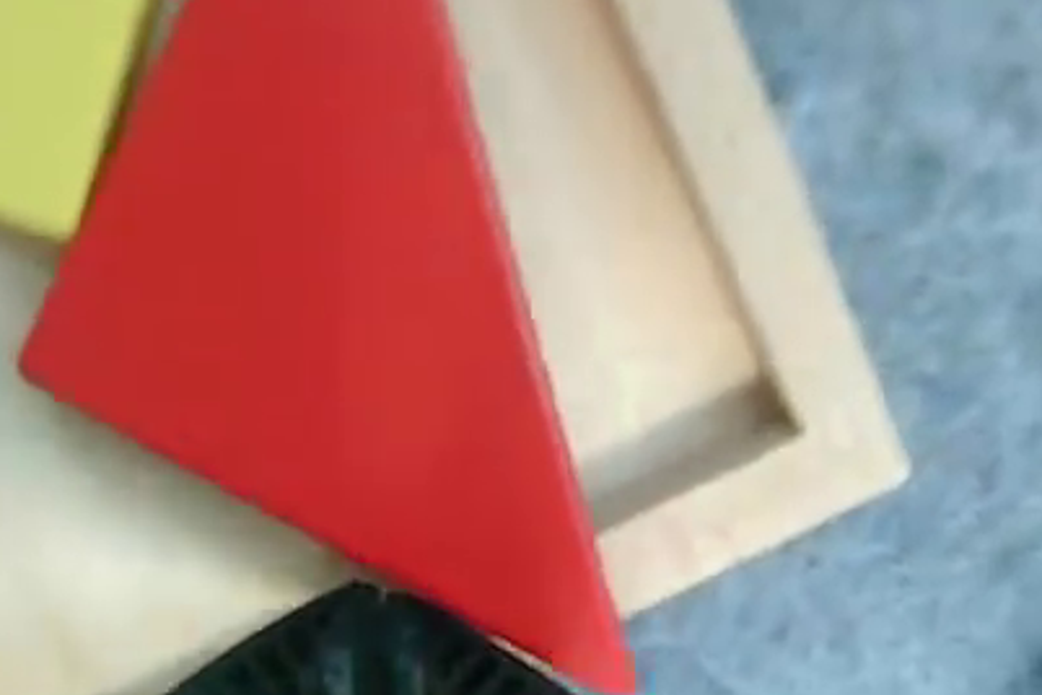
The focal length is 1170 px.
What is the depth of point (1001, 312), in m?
0.125
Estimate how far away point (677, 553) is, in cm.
12.3
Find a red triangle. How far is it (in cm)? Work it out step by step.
Location: (286, 299)
Edges: (24, 358), (504, 224)
Size in pixels = sqrt((504 - 24)^2 + (358 - 224)^2) = 498 px
Physical size ≈ 4.8 cm
Depth = focal length * physical size / size in pixels = 1170 * 4.8 / 498 = 11.3 cm
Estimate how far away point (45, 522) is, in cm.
12.6
